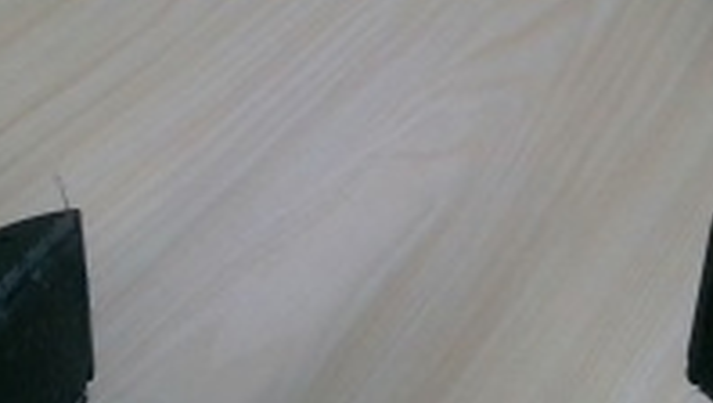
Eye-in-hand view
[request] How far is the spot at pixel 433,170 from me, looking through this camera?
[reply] 28.8cm
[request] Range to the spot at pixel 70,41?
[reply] 30.7cm
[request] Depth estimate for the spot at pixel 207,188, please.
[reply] 27.8cm
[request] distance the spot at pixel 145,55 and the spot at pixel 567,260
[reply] 17.7cm
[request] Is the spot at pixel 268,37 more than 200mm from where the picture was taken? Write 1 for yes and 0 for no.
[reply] 1
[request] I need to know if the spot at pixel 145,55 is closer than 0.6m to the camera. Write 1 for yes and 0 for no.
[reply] 1
